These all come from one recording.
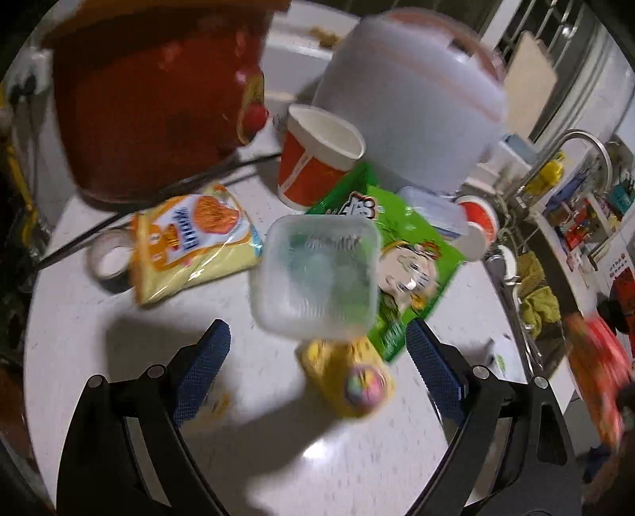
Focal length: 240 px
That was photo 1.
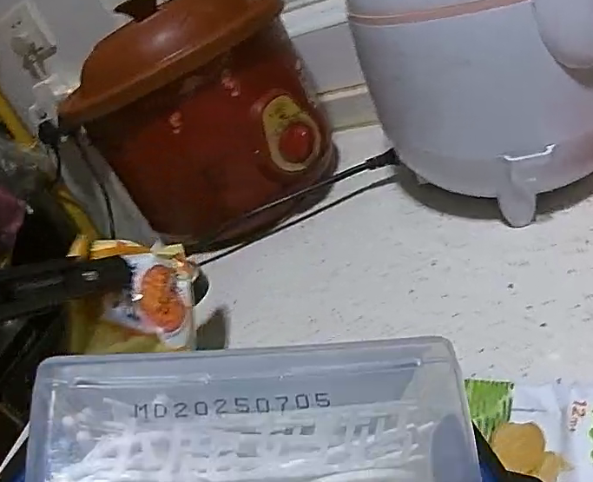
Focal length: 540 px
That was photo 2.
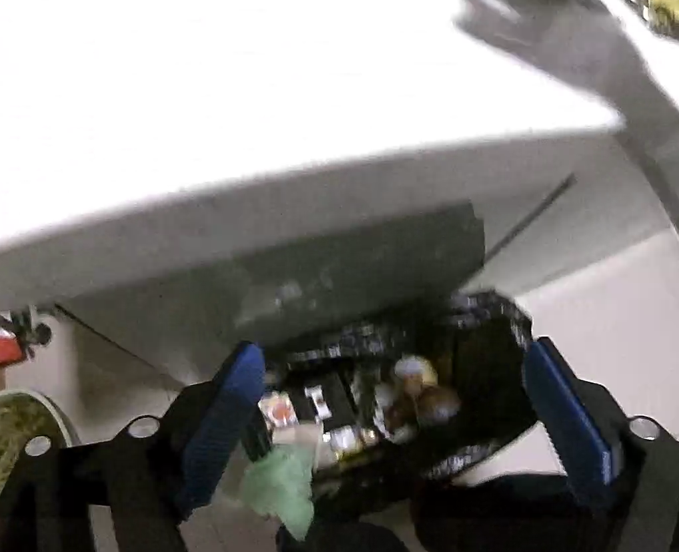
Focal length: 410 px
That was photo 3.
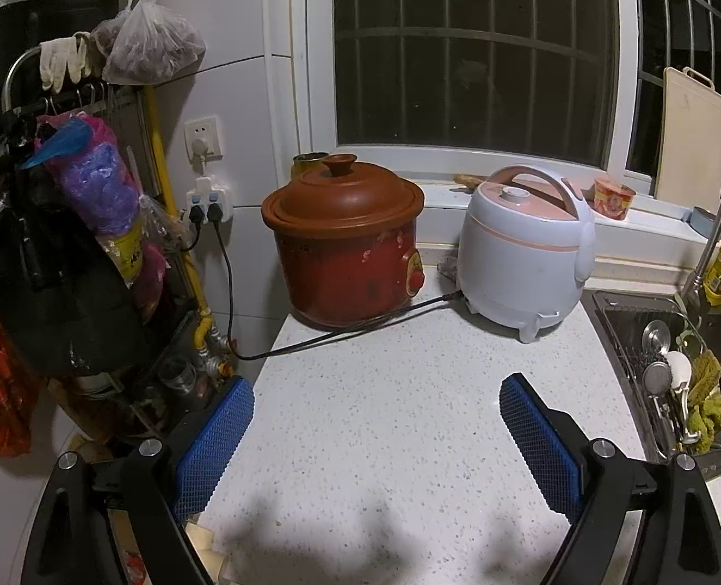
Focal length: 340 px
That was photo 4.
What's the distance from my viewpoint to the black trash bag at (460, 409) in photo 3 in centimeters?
69.3 centimeters.
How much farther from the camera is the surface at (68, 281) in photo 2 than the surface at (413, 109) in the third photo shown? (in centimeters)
10.2 centimeters.
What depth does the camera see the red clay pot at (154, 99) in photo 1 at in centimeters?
9.8 centimeters.
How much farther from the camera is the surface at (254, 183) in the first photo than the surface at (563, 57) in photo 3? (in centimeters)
5.5 centimeters.
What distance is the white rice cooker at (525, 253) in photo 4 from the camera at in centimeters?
38.2 centimeters.
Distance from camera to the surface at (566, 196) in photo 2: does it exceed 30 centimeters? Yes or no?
Yes.
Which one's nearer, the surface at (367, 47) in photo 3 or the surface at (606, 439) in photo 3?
The surface at (606, 439) in photo 3.
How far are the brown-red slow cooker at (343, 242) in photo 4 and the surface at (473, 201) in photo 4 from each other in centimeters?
19.5 centimeters.
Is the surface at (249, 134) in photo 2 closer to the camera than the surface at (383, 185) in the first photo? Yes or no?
No.
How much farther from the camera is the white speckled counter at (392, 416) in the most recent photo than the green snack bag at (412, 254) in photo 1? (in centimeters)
21.7 centimeters.
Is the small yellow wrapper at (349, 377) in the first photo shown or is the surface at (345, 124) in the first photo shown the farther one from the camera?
The surface at (345, 124) in the first photo shown.
